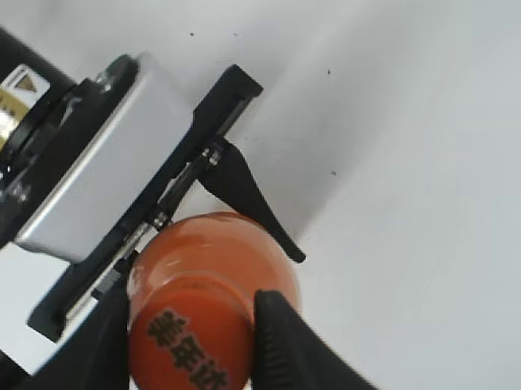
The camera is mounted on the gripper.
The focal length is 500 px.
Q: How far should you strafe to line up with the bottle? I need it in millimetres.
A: 4 millimeters left
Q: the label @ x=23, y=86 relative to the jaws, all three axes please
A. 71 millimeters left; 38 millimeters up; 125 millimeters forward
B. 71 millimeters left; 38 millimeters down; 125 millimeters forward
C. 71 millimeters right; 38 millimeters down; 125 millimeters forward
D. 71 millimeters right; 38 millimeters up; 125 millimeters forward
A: A. 71 millimeters left; 38 millimeters up; 125 millimeters forward
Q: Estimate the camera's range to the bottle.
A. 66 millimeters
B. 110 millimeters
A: B. 110 millimeters
